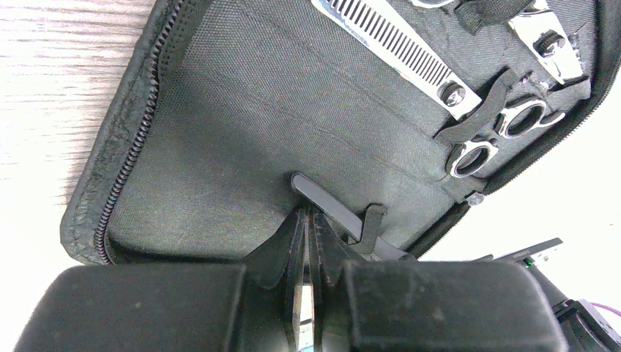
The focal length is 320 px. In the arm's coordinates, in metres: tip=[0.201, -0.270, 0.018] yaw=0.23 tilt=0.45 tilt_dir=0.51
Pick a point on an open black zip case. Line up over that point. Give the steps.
Open black zip case: at (219, 132)
Going straight down, the gripper lands at: (301, 211)
Offset right in the picture ≈ -0.029 m
Offset up in the picture ≈ 0.054 m
Picture right, in the arm's axes = (cos(yaw), sin(yaw)) = (cos(0.23), sin(0.23)) = (0.974, 0.228)
Picture up, in the arm's axes = (-sin(yaw), cos(yaw)) = (-0.228, 0.974)
Move = offset right × picture right + offset up × picture up = -0.029 × (0.974, 0.228) + 0.054 × (-0.228, 0.974) = (-0.041, 0.046) m
Target = tip + move = (0.201, -0.270) + (-0.041, 0.046) = (0.160, -0.224) m
Length of the move = √((-0.041)² + 0.046²) = 0.062 m
Lined up to begin with (within 0.02 m)? 0.062 ≥ 0.02, so no
